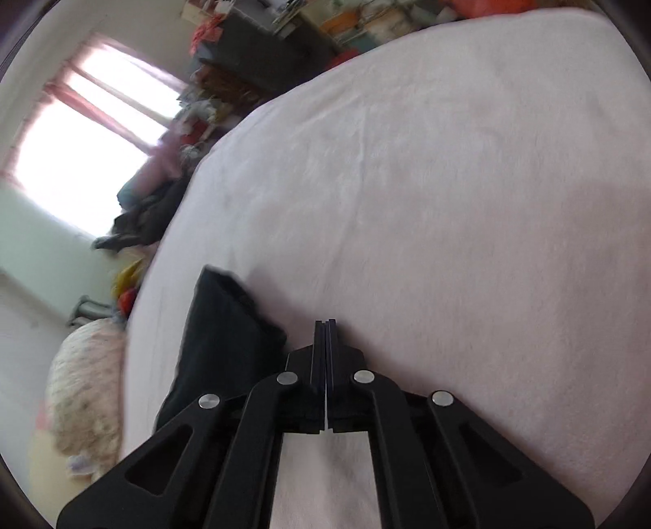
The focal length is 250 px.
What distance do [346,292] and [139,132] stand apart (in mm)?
2628

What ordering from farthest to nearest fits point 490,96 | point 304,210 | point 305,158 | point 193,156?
point 193,156, point 305,158, point 304,210, point 490,96

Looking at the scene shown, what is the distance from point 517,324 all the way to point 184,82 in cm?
290.1

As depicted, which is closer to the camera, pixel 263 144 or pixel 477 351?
pixel 477 351

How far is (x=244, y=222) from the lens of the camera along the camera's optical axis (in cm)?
29.3

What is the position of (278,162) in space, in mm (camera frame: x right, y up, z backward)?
(-61, 134, -306)

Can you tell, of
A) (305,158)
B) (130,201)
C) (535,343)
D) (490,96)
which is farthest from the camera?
(130,201)

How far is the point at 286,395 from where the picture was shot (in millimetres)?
71

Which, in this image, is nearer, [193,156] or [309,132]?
[309,132]

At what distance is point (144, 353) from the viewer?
0.541m

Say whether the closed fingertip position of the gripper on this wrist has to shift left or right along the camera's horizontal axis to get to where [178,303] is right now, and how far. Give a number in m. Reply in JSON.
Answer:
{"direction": "left", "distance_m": 0.264}

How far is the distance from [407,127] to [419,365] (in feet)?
0.534

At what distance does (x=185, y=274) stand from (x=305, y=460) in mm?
423

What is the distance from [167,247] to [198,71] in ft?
4.436

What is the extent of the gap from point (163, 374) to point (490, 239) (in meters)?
0.473

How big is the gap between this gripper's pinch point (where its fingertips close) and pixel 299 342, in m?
0.027

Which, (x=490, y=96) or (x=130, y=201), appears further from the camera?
(x=130, y=201)

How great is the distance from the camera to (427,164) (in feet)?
0.447

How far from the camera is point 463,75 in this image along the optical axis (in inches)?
5.63

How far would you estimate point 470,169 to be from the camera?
112 mm

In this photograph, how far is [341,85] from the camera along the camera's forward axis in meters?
0.285

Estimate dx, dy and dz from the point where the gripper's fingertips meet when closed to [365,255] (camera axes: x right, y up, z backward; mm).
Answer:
(22, 42, -12)

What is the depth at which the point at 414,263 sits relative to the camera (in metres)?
0.117

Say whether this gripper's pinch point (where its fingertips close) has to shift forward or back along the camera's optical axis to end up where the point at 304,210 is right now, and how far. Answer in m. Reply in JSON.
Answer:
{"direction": "forward", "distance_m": 0.080}

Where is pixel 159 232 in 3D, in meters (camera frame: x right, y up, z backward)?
(-1.094, 0.218, -1.396)

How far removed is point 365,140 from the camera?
0.192 m

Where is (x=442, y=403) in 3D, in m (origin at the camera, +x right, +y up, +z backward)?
(0.035, -0.041, -0.061)
